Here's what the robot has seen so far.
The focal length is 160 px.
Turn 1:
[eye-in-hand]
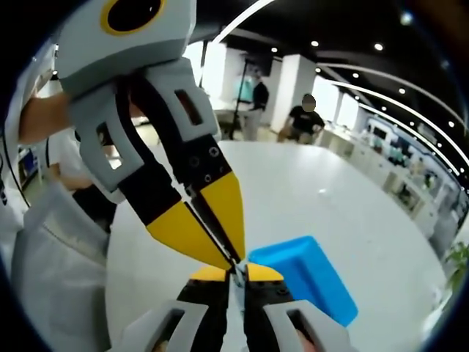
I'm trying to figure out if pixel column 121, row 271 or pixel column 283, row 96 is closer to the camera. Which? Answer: pixel column 121, row 271
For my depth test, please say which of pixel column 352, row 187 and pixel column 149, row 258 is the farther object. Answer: pixel column 352, row 187
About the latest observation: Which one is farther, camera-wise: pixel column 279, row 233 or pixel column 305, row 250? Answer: pixel column 279, row 233
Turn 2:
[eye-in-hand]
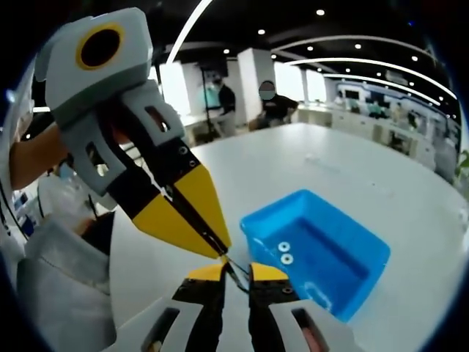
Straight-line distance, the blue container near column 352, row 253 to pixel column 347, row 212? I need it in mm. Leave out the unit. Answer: 108
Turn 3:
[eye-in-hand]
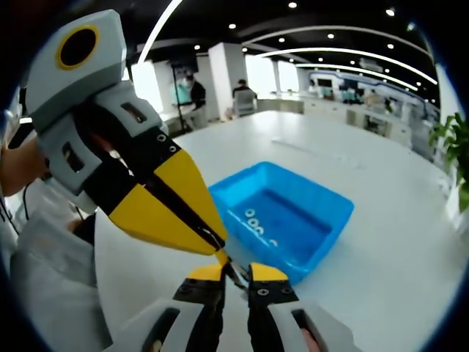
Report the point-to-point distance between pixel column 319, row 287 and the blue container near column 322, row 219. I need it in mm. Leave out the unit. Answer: 105
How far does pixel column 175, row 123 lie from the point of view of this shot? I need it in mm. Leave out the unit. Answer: 1949
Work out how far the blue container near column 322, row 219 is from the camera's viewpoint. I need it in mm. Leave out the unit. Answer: 205
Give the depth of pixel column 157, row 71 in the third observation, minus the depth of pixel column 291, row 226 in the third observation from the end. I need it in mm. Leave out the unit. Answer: 2166
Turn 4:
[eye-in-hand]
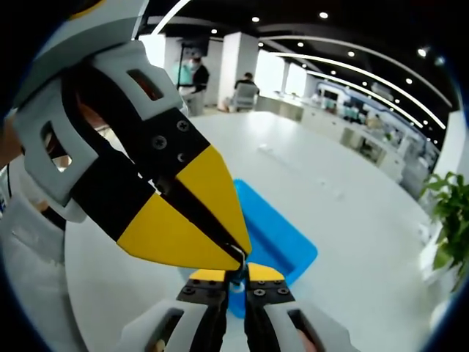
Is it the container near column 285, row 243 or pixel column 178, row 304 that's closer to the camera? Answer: pixel column 178, row 304
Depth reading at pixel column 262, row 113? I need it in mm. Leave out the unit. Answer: 987
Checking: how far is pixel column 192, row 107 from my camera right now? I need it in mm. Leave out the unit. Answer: 1912
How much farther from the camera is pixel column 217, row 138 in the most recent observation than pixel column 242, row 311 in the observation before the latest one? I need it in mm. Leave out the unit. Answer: 413
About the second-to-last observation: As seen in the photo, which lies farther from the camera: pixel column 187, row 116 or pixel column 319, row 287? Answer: pixel column 187, row 116
